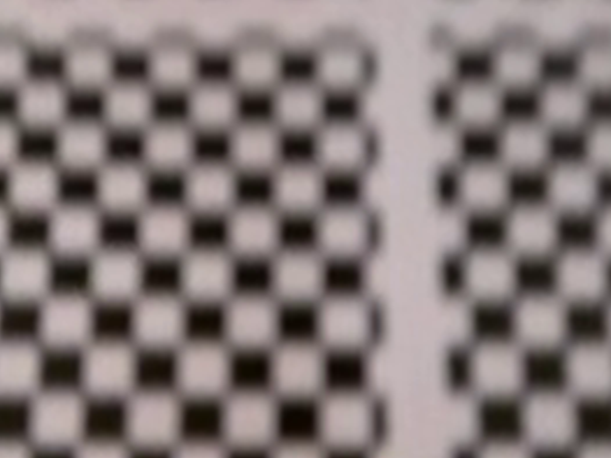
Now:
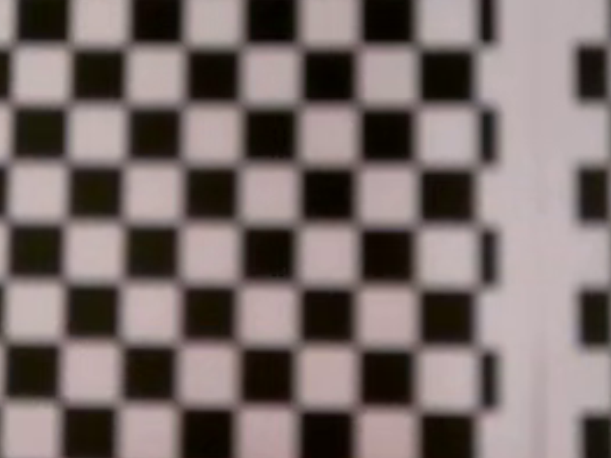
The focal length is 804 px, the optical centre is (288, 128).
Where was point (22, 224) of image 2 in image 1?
out of view
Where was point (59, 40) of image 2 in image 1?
[28, 343]
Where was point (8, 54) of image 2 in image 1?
out of view
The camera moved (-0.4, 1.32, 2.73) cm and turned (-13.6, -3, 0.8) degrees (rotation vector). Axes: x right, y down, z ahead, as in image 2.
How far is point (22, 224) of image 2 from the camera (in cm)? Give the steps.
Match in image 1: out of view, so can't triangulate
Depth by eye ≈ 9.3 cm
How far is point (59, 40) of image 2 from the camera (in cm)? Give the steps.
Match in image 1: (28, 343)
Lens distortion: small
Without the rotation = (28, 343) rotated by (13.6, 3, -0.8) degrees = (83, 149)
Shift in y = 149 - 40 = 109 px
Pixels from centre = 149 - 128 = 21 px
Depth = (focal length × move down - pixels from centre × move ahead) / shift = (804 × 1.32 - 21 × 2.73) / 109 = (1061.28 - 57.33) / 109 = 1003.95 / 109 = 9.2 cm
